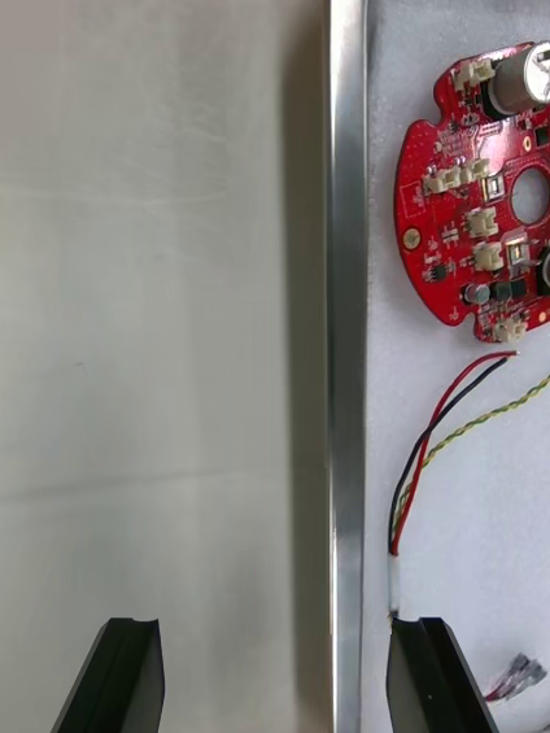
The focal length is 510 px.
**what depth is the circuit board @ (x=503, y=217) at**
18 cm.

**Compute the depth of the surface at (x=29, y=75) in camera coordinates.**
14 cm.

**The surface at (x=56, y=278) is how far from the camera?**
16 cm.

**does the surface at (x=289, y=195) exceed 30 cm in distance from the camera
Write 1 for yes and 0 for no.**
0

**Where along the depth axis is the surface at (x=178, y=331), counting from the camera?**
17 cm.

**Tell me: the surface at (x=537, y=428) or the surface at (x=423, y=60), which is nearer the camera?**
The surface at (x=423, y=60).

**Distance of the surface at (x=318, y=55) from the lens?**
16 cm.

